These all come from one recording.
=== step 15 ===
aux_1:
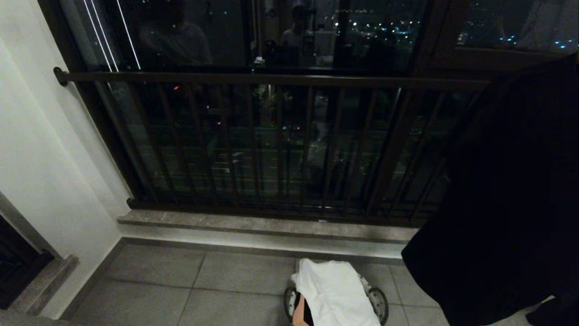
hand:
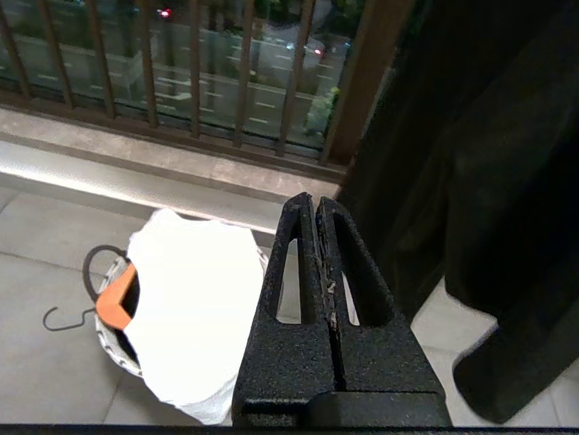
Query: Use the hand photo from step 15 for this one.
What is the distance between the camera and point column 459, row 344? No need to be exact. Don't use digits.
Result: one hundred nineteen centimetres
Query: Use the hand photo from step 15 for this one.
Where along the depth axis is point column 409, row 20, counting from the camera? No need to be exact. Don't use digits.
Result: eighty-four centimetres
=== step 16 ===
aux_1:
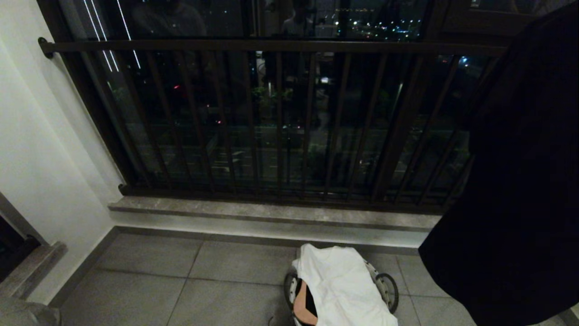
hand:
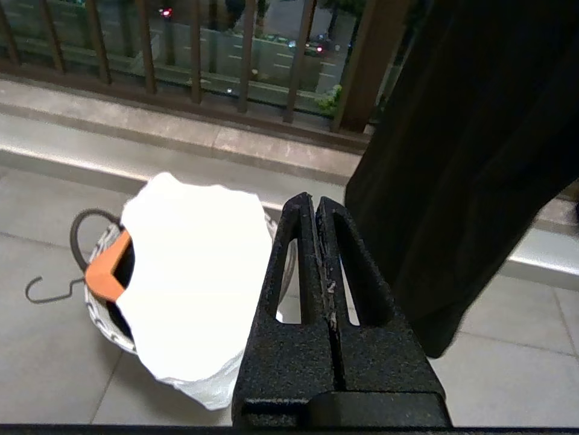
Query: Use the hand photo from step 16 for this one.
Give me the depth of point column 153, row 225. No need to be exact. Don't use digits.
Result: seventy-five centimetres
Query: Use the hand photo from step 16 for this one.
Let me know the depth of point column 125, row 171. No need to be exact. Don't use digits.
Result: one hundred seventeen centimetres
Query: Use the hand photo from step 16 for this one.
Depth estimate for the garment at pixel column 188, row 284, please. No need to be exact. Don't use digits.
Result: sixty-nine centimetres
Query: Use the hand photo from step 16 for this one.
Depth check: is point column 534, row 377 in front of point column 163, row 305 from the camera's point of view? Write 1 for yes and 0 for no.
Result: 0
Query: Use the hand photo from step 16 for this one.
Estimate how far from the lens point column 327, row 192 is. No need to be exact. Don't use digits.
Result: one hundred eleven centimetres
